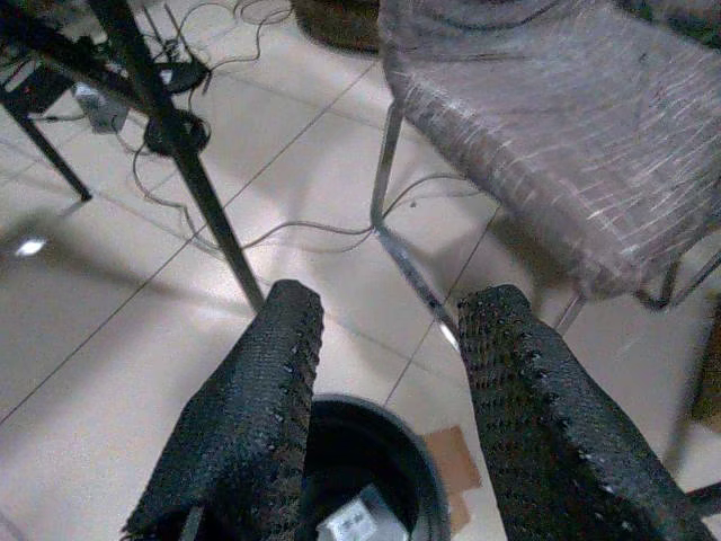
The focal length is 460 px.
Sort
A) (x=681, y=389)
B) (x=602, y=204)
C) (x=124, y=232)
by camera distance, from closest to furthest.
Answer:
(x=602, y=204), (x=681, y=389), (x=124, y=232)

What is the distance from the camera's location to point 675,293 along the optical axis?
0.86 metres

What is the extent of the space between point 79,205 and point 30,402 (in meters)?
0.47

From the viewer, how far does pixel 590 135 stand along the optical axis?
51.1 cm

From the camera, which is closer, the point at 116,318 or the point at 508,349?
the point at 508,349

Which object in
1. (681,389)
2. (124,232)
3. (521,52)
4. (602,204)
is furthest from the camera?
(124,232)

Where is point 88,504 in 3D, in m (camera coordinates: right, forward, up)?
(-0.410, 0.698, -0.365)

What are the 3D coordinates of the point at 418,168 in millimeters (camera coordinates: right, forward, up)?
(143, 1085, 228)

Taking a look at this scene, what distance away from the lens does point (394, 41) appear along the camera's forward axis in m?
0.60

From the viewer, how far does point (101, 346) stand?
852 mm

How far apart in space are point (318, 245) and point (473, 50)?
487 millimetres

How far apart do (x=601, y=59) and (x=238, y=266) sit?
0.59 metres

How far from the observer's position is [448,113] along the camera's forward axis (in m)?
0.56

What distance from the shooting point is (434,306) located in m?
0.87

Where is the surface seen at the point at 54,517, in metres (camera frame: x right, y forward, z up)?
(-0.454, 0.690, -0.379)

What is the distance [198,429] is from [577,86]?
2.101 ft

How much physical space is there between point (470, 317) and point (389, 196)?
947 mm

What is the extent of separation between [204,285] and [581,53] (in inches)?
29.78

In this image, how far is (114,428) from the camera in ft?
2.52

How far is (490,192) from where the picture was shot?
526 mm

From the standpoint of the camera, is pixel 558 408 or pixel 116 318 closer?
pixel 558 408

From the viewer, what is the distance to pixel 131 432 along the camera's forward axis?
761 mm

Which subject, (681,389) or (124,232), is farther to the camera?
(124,232)
